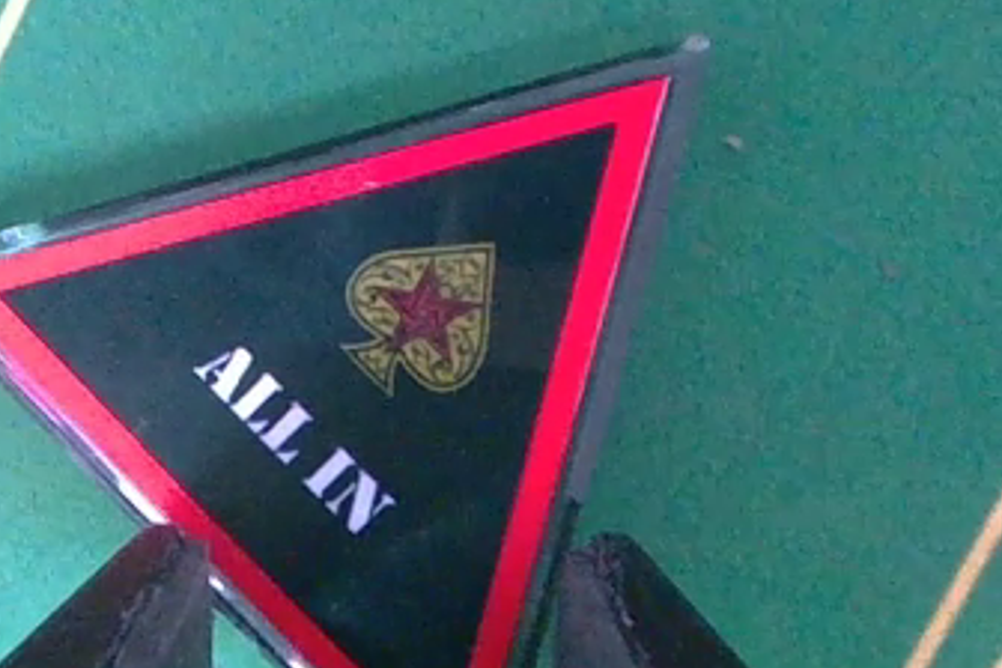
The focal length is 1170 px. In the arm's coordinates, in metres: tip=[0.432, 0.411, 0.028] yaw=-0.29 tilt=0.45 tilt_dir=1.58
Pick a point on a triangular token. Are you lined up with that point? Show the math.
Triangular token: pixel (332, 359)
Where the gripper would land: (396, 594)
Offset right in the picture: about -0.004 m
Offset up in the picture: about 0.020 m
Picture right, in the arm's axes = (cos(yaw), sin(yaw)) = (cos(-0.29), sin(-0.29)) = (0.958, -0.286)
Picture up, in the arm's axes = (-sin(yaw), cos(yaw)) = (0.286, 0.958)
Move = offset right * picture right + offset up * picture up = -0.004 * (0.958, -0.286) + 0.020 * (0.286, 0.958) = (0.002, 0.020) m
New position = tip + move = (0.432, 0.411) + (0.002, 0.020) = (0.434, 0.431) m
Distance to move = sqrt(0.002^2 + 0.020^2) = 0.02010 m
Lined up (within 0.02 m)? 0.02010 >= 0.02, so no
